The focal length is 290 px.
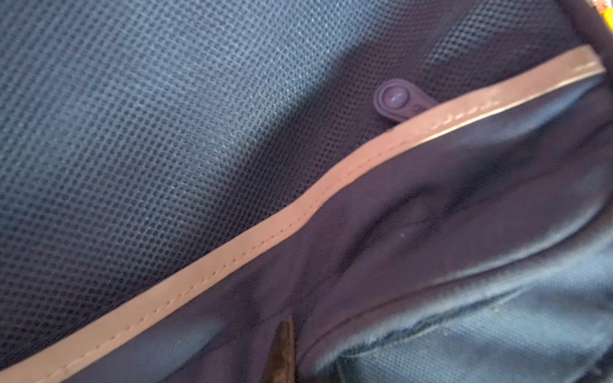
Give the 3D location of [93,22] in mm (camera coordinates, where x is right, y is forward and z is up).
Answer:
(-47, 62, 35)

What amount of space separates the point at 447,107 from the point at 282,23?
0.158 ft

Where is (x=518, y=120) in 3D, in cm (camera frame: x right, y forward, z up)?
(4.8, 6.7, 1.5)

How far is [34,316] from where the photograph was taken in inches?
3.16

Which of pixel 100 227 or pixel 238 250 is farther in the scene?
pixel 238 250

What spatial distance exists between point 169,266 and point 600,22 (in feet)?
0.411

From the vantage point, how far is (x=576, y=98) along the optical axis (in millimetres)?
64

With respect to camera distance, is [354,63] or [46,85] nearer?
[46,85]

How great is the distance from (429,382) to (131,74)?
11.4 cm

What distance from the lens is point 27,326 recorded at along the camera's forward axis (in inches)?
3.18

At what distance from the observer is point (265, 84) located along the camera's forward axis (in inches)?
3.22

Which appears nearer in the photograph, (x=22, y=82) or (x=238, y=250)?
(x=22, y=82)

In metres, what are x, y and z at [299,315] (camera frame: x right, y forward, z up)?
(-0.003, 0.098, -0.037)

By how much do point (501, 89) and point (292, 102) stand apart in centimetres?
5.3

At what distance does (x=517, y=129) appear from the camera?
0.221ft

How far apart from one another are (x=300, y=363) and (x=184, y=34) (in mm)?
83

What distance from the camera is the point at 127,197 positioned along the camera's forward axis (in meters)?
0.077

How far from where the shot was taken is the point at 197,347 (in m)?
0.100

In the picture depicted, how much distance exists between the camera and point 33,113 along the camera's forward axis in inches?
2.44

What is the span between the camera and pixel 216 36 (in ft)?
0.237

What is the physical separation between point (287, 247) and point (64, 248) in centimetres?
6.2
